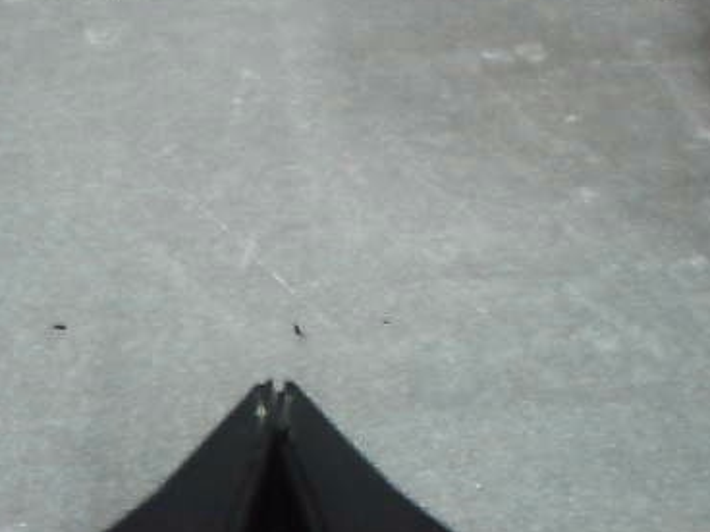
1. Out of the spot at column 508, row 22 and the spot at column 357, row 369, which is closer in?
The spot at column 357, row 369.
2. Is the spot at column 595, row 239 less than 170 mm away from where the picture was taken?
No.
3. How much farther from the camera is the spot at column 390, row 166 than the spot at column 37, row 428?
Roughly 109 mm.
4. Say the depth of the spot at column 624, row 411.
Roughly 260 mm.
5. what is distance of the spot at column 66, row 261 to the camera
Roughly 282 mm.
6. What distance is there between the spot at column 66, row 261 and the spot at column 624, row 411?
Roughly 178 mm.
